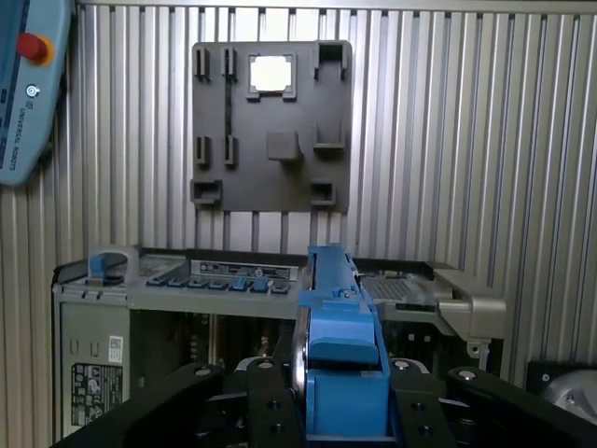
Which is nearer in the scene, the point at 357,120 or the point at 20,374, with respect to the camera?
the point at 357,120

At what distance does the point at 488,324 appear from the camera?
1.054 feet

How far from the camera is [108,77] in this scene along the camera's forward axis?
48.5 centimetres

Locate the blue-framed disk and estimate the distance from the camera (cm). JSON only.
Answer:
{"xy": [338, 318], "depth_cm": 10.3}

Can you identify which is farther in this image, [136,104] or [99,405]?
[136,104]

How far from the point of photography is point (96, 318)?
33.8 cm

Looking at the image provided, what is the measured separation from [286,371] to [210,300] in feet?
0.783

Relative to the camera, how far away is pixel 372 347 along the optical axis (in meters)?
0.098

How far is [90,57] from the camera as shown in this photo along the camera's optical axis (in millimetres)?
484

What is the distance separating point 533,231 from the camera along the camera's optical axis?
1.571ft

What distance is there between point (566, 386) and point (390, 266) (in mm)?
282

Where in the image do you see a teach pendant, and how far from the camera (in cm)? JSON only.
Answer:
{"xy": [28, 84], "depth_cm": 45.1}

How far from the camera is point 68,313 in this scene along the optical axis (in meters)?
0.338

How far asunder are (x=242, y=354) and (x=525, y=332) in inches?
15.26

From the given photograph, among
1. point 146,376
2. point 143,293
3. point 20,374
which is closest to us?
point 143,293

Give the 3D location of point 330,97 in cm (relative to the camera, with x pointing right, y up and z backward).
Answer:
(3.9, 16.5, -46.7)

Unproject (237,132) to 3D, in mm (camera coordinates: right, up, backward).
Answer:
(-82, 123, -477)

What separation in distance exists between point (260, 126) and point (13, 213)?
369mm

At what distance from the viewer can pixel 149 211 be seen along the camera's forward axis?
49.7cm
